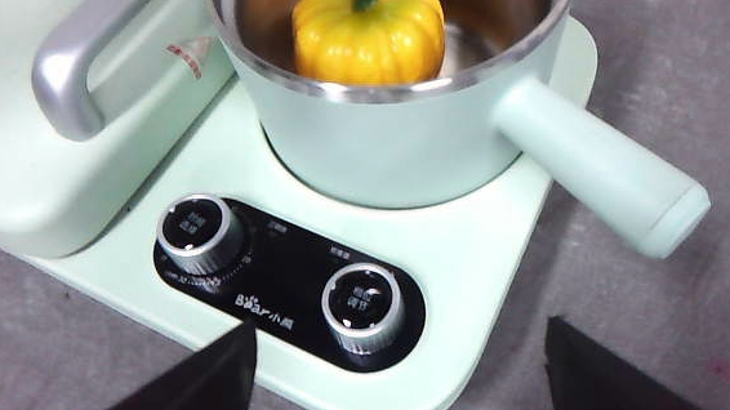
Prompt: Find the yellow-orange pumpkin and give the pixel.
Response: (369, 27)

